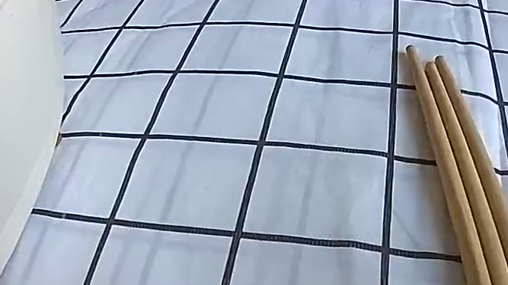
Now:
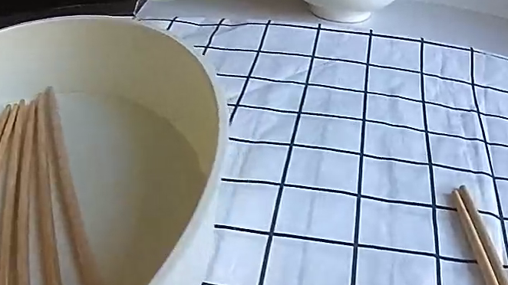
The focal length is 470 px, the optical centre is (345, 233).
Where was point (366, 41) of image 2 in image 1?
out of view
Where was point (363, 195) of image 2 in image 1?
[287, 75]
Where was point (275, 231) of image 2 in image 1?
[151, 132]
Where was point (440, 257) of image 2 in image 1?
[394, 157]
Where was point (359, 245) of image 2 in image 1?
[266, 143]
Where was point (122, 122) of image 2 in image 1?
hidden
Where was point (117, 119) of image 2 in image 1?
out of view
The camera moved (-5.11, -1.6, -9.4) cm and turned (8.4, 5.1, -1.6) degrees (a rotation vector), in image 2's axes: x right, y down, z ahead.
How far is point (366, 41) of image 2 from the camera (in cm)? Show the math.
In image 1: out of view, so can't triangulate
Estimated depth: about 39.8 cm
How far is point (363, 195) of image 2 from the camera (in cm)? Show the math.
In image 1: (287, 75)
Lens distortion: too large to triangulate
Estimated depth: about 29.0 cm
